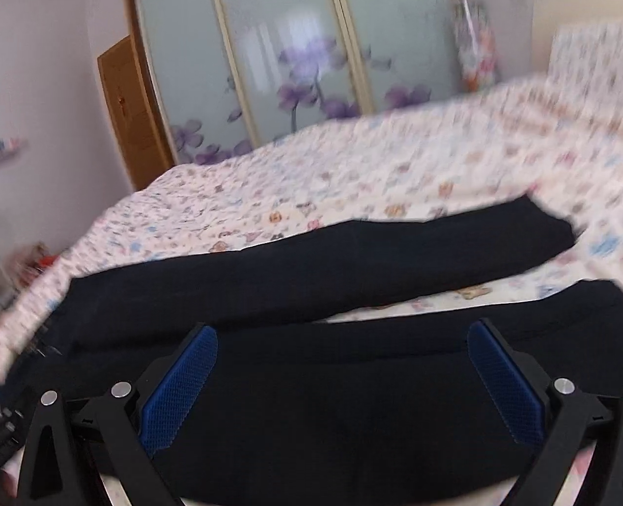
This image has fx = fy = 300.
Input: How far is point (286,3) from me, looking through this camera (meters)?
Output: 1.569 meters
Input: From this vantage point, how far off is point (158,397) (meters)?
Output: 0.069 meters
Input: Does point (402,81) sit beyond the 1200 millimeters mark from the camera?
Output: yes
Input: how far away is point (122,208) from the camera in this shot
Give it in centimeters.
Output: 91.7 centimeters
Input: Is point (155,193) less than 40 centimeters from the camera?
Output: no
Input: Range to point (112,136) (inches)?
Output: 107.9 inches
